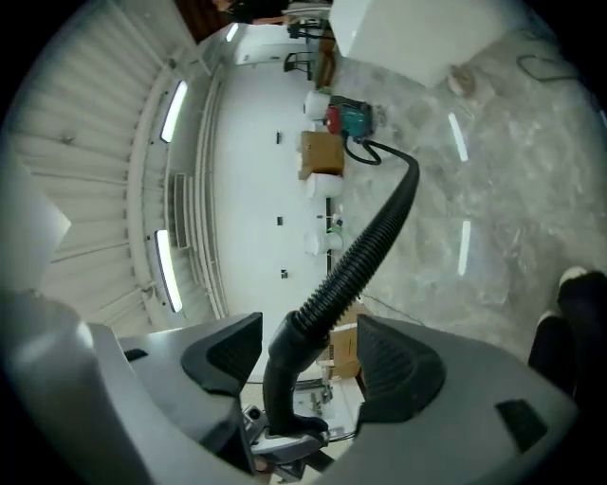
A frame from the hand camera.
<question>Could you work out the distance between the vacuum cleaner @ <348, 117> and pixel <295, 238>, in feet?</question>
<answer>roughly 7.4 feet</answer>
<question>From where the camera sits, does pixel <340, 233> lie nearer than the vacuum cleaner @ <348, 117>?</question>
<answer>nope</answer>
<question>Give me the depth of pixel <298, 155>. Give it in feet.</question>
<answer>About 7.2 feet.</answer>
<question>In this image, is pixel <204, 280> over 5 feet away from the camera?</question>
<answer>yep</answer>
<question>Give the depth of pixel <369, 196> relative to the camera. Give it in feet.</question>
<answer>Maybe 4.6 feet.</answer>
